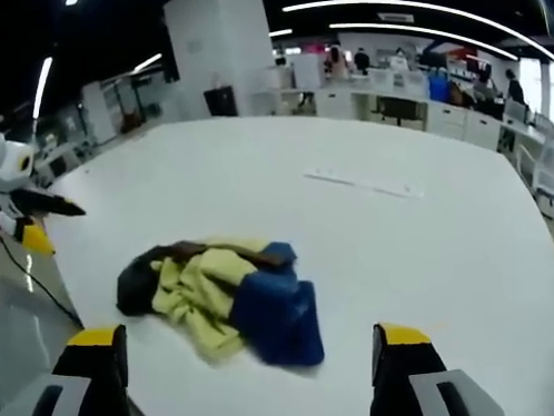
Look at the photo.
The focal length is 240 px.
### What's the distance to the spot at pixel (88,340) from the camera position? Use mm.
Depth: 66mm.

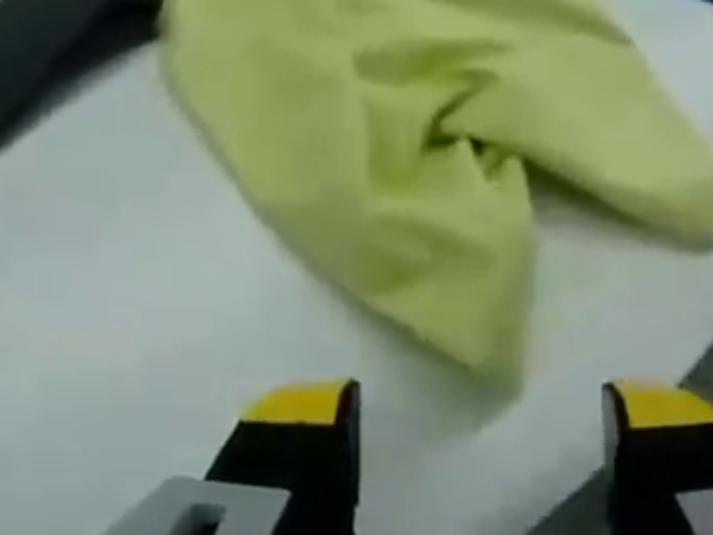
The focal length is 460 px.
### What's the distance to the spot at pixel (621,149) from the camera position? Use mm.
Depth: 177mm.

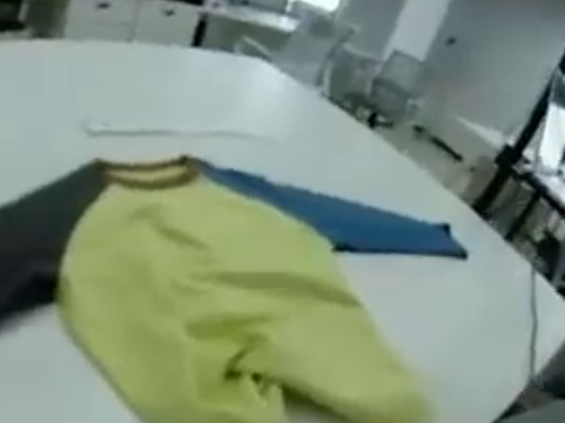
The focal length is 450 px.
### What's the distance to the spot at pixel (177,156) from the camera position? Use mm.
Depth: 596mm.

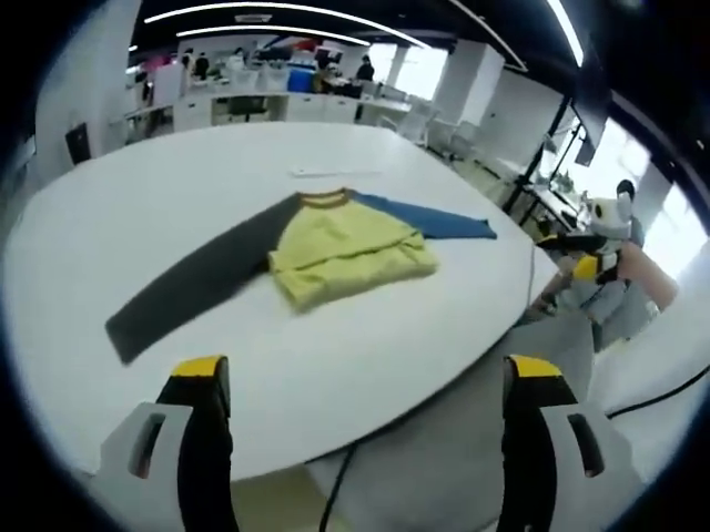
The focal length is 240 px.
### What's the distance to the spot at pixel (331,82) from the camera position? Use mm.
Depth: 2020mm.

